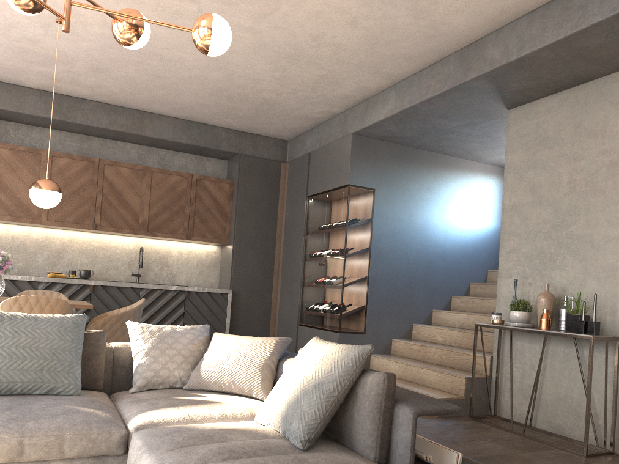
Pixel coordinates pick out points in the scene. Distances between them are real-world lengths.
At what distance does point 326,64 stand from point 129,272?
12.3 feet

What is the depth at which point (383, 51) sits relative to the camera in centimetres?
472

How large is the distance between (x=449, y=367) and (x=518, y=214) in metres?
1.61

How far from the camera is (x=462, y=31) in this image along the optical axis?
4.29m

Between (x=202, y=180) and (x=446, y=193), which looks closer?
(x=446, y=193)

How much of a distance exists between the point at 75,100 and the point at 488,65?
15.1ft

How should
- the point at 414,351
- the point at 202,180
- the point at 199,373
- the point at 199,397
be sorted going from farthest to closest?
1. the point at 202,180
2. the point at 414,351
3. the point at 199,373
4. the point at 199,397

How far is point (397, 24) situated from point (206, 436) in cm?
340

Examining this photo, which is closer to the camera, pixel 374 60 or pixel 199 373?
pixel 199 373

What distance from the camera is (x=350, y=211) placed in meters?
5.96

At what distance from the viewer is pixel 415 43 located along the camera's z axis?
4.54m

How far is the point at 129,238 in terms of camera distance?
7.01 meters

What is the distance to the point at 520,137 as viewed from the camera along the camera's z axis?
4837mm

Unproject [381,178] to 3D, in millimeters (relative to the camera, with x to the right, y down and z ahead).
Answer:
(811, -595, 6173)

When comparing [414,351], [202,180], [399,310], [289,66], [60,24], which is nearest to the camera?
[60,24]

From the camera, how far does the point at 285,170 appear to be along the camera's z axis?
296 inches

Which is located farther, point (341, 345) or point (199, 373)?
point (199, 373)

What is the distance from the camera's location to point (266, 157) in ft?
24.4

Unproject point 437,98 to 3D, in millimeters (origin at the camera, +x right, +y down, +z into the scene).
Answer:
(1124, -1163, 4863)

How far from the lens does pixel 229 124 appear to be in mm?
7039

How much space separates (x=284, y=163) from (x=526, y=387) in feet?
14.4

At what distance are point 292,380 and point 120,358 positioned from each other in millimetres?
1337

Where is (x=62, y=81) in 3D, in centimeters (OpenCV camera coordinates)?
(-264, -160, 593)
